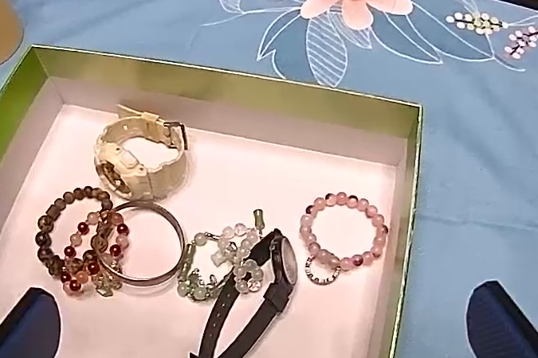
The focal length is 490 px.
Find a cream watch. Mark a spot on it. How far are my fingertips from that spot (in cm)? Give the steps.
Where the fingertips would meet: at (271, 284), depth ≈ 12.9 cm
Cream watch: at (121, 172), depth ≈ 30.6 cm
Forward = object depth - fingertip depth = 30.6 - 12.9 = 17.7 cm
Right of the fingertips ≈ -9.5 cm
Down from the fingertips ≈ -2.2 cm
Total distance = √(forward² + right² + down²) = √(17.7² + (-9.5)² + (-2.2)²) = 20.2 cm
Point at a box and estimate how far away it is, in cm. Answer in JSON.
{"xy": [272, 143], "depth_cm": 35.8}
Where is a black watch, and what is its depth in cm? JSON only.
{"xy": [272, 247], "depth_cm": 28.9}
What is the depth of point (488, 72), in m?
0.40
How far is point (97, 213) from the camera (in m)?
0.33
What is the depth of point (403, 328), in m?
0.29
